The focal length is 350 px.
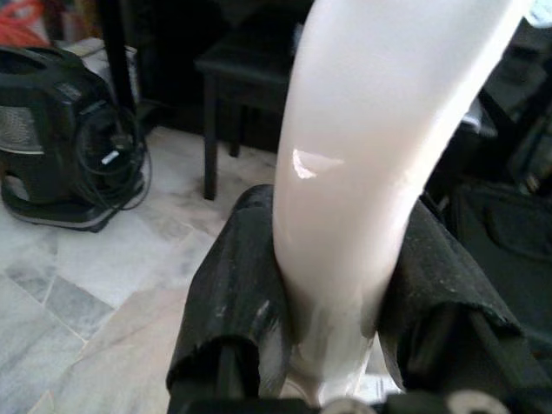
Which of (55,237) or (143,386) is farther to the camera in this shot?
(55,237)

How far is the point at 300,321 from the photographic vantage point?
0.064 metres

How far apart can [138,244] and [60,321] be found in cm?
25.4

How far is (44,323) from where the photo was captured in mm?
779

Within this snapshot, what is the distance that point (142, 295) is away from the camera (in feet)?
2.799

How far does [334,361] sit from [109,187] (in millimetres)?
943

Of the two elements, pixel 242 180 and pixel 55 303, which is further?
pixel 242 180

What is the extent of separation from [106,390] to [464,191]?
101.0cm

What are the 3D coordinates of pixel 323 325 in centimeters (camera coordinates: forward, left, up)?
(6.4, -0.9, -2.2)

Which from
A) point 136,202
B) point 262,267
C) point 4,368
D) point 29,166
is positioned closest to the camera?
point 262,267

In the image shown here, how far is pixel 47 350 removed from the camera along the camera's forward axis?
741mm

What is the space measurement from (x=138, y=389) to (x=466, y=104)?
81.8 centimetres

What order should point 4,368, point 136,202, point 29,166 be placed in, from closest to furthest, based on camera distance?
1. point 4,368
2. point 29,166
3. point 136,202

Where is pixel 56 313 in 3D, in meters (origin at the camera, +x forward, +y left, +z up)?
(0.797, 0.499, -0.243)

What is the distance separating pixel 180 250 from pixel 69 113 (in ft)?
1.396

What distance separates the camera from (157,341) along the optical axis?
783 mm

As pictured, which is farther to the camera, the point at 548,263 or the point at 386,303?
the point at 548,263

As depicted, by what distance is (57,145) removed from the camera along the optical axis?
2.604ft

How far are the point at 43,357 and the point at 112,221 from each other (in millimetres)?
386

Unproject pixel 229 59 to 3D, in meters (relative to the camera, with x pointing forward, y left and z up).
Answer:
(0.829, 0.109, 0.351)

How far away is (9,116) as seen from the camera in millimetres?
766

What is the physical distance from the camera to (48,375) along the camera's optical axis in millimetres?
711

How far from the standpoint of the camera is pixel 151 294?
85.8 cm
